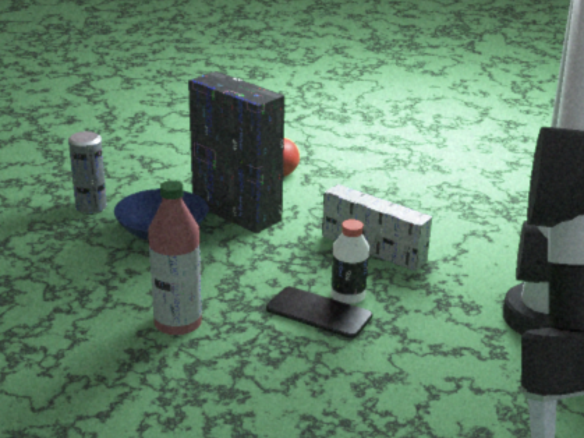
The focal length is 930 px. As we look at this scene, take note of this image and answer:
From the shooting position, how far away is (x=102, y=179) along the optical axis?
159.9cm

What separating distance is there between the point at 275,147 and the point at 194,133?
151 millimetres

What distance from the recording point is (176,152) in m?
1.848

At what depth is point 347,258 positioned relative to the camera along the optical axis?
135.5 cm

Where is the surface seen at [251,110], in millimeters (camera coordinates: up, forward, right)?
(169, 1475, -63)

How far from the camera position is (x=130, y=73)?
2231 millimetres

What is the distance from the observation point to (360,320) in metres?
1.340

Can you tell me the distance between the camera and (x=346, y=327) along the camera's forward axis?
52.12 inches

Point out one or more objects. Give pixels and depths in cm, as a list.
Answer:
- bottle [174,264]: 125.7 cm
- box [381,225]: 148.5 cm
- phone [319,311]: 135.7 cm

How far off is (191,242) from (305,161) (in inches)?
24.32

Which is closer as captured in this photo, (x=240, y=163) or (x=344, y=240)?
(x=344, y=240)

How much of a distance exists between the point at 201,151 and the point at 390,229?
35.6 cm

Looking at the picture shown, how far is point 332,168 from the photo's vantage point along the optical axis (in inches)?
71.18

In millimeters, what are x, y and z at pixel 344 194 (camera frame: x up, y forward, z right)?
(40, 1526, 87)

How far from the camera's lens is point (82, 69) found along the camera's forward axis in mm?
2245

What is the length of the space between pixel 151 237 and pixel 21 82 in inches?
41.15
